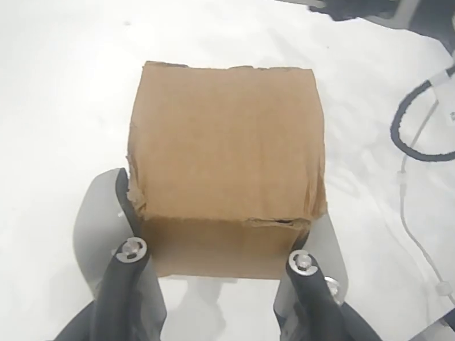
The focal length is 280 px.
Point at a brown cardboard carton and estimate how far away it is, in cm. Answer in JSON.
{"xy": [226, 150], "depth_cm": 10.0}
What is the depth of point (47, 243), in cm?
21.5
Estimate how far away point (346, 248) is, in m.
0.268
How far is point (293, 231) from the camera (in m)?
0.094
